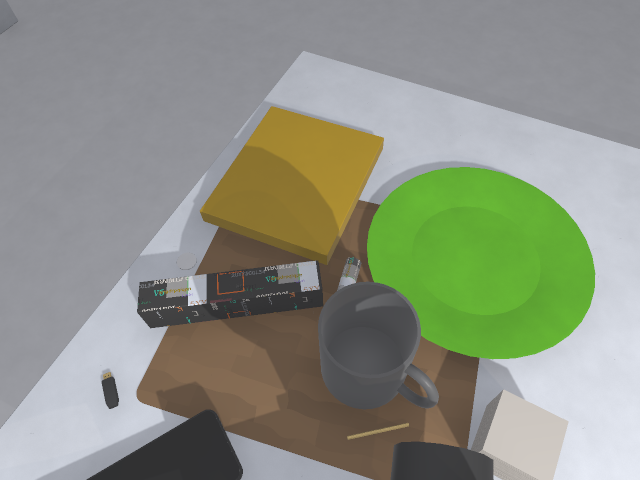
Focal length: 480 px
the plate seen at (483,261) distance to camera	58.1 cm
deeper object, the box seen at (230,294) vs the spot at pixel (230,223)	The spot at pixel (230,223)
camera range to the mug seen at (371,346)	52.7 cm
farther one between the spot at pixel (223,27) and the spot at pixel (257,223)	The spot at pixel (223,27)
